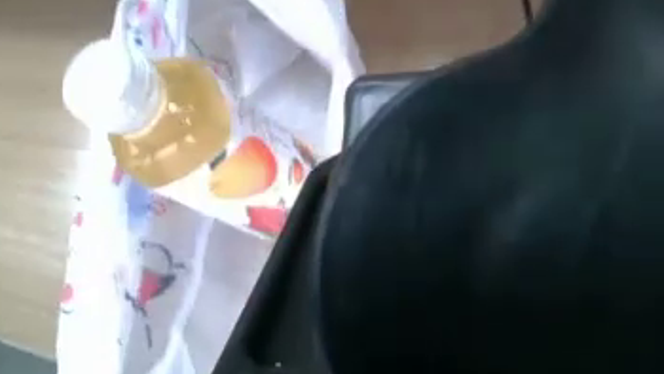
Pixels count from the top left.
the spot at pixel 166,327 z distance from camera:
44 cm
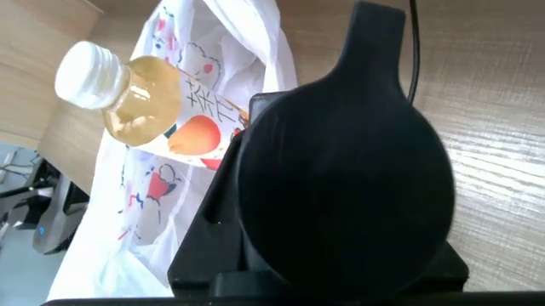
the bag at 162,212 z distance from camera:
34 cm
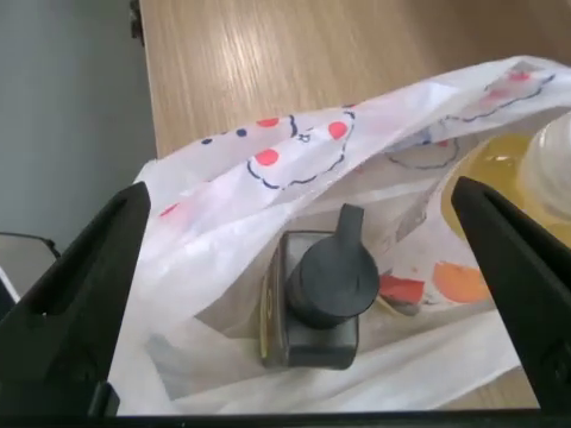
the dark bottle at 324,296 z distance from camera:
16 cm
